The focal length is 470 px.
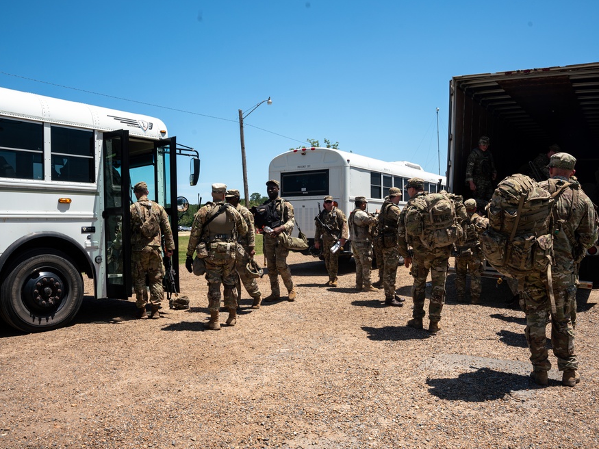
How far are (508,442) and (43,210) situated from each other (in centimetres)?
599

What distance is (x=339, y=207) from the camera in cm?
1190

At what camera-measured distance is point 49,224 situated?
248 inches

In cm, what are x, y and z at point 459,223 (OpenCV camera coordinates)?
(234, -1, 682)

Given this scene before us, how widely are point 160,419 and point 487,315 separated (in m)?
5.35

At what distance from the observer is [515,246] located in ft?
14.4

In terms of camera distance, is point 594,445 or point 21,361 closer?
point 594,445

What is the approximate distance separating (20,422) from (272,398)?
2.03m

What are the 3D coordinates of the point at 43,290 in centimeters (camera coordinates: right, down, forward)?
(-339, 88, 616)

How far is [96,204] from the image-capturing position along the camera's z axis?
6838mm

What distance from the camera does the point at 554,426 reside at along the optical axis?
11.6 feet

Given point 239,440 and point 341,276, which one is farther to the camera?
point 341,276

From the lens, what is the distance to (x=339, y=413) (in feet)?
12.4

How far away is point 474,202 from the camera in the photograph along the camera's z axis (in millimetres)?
8261

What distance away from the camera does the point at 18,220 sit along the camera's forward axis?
6.02 metres

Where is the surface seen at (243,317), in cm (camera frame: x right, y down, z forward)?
(-88, 145, 727)

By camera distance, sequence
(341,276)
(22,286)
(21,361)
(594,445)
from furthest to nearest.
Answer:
1. (341,276)
2. (22,286)
3. (21,361)
4. (594,445)

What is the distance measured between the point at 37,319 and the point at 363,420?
15.4ft

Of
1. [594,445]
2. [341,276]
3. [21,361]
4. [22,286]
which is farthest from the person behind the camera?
[341,276]

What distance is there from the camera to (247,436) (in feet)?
11.2

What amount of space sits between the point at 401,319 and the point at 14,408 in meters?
4.95

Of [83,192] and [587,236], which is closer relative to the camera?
[587,236]

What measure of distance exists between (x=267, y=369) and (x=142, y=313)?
10.5 feet
